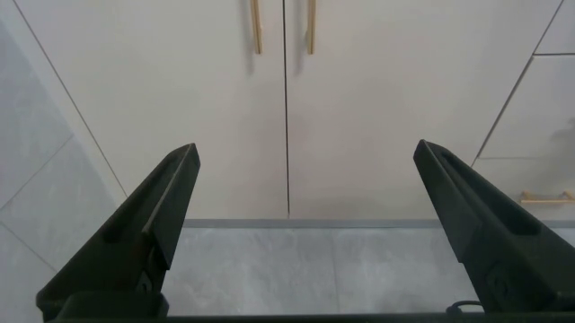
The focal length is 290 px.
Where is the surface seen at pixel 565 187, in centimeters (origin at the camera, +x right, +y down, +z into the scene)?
(66.9, 5.0, 67.6)

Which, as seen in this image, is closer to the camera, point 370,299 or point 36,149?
point 36,149

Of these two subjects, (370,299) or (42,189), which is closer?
(42,189)

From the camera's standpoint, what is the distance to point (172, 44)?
45.7 cm

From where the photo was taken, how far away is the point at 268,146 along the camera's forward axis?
596mm

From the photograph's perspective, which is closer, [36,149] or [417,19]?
[417,19]

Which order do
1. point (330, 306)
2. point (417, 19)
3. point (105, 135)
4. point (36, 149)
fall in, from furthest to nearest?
point (330, 306) → point (105, 135) → point (36, 149) → point (417, 19)

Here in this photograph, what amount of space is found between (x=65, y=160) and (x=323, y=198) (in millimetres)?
552

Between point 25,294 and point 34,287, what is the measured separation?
0.02m

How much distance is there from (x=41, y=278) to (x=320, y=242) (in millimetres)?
615

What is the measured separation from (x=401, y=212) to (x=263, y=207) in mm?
350

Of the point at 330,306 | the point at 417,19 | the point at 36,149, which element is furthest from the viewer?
the point at 330,306

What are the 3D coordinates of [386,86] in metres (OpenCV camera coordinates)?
(0.177, -0.140, 0.503)

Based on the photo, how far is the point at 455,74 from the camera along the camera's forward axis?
0.48m

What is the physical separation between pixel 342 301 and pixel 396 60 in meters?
0.56

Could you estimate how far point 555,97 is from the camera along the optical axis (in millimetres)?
514

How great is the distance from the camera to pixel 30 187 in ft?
1.61

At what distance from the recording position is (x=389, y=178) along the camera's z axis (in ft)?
2.15

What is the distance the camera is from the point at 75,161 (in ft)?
1.94

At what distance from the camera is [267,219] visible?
0.76 m

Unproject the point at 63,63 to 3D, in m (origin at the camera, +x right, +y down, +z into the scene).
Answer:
(-0.375, -0.176, 0.482)

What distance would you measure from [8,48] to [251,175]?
0.46 m

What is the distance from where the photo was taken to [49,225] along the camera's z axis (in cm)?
53.4
